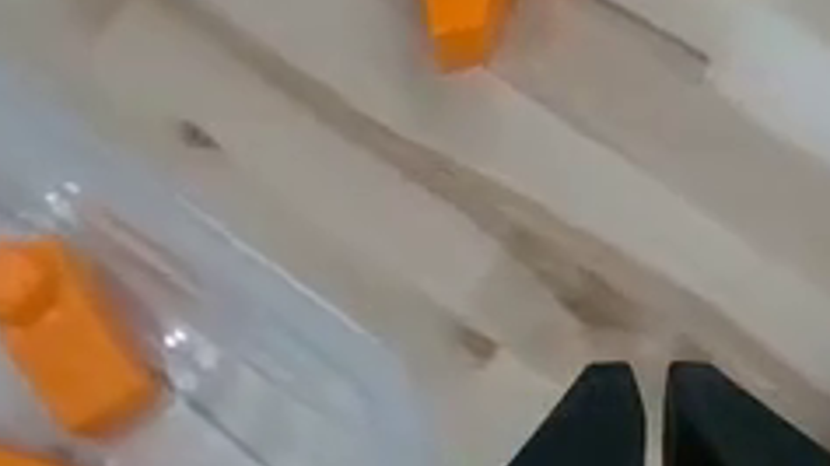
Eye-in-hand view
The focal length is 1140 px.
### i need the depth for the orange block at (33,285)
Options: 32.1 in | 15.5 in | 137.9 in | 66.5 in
15.5 in

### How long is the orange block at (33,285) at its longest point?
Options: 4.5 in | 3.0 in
3.0 in

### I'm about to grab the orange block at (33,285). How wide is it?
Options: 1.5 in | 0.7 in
1.5 in

